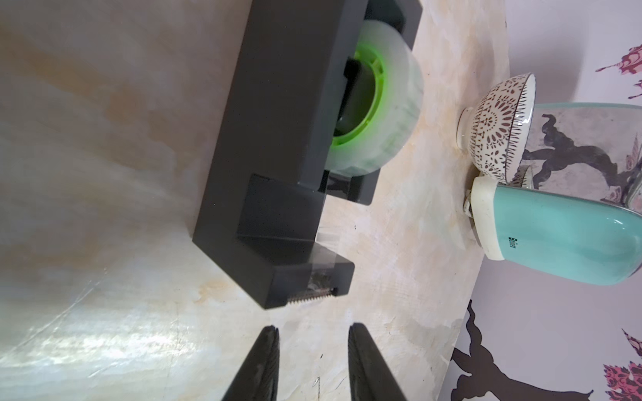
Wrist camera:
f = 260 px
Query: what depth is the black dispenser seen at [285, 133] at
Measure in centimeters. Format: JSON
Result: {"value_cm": 7.9}
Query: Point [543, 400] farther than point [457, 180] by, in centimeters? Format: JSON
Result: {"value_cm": 18.1}
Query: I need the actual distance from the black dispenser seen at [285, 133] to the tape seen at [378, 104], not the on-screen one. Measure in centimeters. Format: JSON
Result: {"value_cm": 2.9}
